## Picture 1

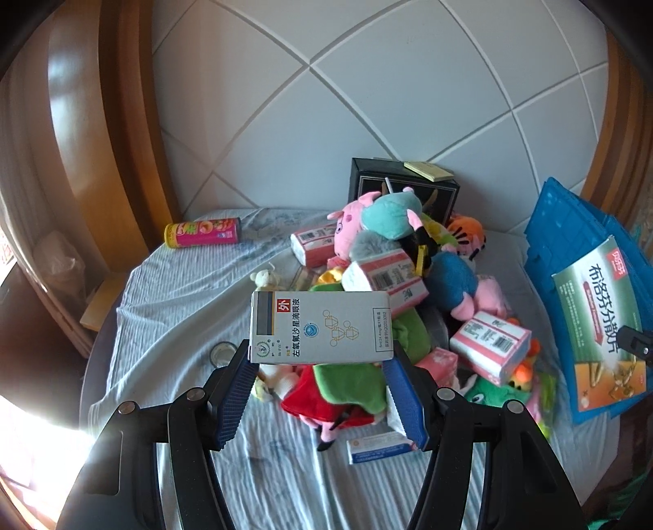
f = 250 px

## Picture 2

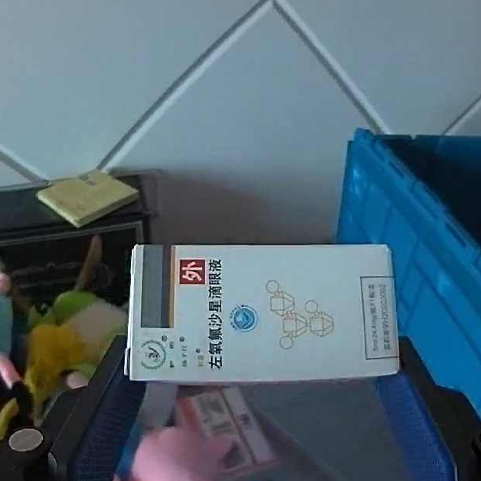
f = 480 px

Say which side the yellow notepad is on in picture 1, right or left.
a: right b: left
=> a
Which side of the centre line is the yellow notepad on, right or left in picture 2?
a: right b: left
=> b
